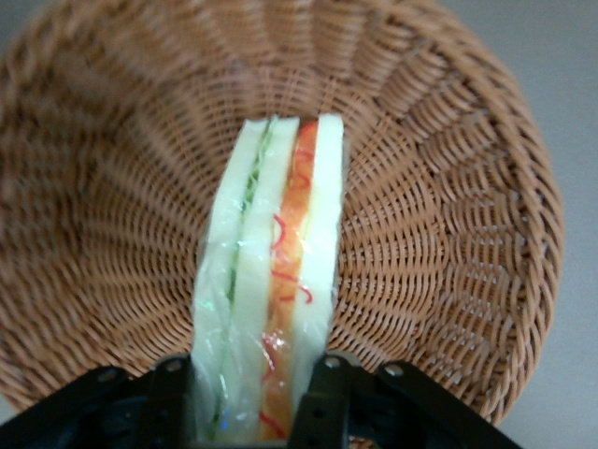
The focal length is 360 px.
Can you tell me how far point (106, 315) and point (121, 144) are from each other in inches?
4.20

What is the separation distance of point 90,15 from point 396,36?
5.06 inches

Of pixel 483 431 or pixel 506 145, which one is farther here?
pixel 506 145

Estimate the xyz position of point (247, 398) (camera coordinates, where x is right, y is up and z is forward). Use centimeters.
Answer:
(-1.8, -5.7, 12.1)

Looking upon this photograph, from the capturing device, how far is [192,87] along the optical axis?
193 mm

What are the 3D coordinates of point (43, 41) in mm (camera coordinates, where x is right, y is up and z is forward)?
(-108, 78, 151)

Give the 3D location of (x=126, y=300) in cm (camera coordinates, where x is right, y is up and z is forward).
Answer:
(-10.9, -4.4, 22.4)

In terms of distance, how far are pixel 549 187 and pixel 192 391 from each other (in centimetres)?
16.6

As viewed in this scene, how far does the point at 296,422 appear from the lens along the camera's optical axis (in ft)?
0.283

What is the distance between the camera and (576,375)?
24.1cm

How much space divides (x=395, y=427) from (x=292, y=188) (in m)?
0.089

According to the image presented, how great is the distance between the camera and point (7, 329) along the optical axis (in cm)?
19.2

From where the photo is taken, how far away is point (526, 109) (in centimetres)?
15.2

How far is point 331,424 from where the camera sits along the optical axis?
0.086 m

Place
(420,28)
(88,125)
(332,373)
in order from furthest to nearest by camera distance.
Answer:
1. (88,125)
2. (420,28)
3. (332,373)

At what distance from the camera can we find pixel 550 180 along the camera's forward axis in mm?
158

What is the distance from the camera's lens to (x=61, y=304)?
211 millimetres

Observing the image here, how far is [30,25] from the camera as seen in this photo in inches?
5.85

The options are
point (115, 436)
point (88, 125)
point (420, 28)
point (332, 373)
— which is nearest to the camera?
point (115, 436)

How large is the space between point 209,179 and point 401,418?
15.6cm

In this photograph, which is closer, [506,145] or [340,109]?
[506,145]

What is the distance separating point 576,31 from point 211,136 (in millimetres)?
209
